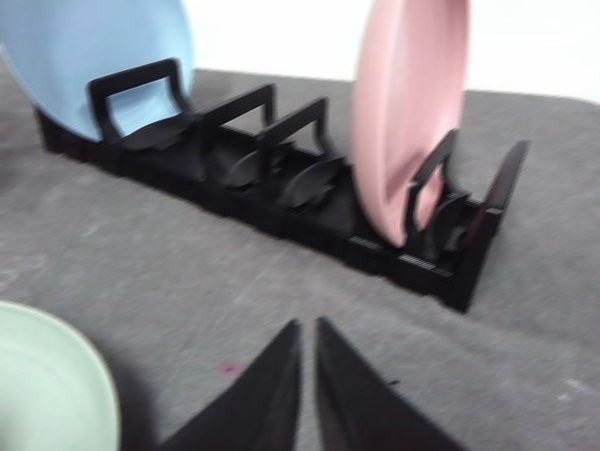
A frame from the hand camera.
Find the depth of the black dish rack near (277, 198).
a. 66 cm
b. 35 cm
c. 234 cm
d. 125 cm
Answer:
b. 35 cm
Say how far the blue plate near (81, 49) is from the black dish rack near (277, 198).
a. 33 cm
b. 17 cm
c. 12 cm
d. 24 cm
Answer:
d. 24 cm
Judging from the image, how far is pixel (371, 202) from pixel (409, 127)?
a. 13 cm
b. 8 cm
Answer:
a. 13 cm
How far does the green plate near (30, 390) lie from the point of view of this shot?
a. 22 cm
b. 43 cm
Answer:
a. 22 cm
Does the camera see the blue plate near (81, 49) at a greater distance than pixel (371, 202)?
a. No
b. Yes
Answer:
b. Yes
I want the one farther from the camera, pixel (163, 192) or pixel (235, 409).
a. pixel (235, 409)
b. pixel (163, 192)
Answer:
b. pixel (163, 192)
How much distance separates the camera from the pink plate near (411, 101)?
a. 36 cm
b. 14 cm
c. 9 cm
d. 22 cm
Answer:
a. 36 cm
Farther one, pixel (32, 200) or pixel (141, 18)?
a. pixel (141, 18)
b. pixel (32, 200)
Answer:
a. pixel (141, 18)
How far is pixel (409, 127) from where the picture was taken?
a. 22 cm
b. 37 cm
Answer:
b. 37 cm
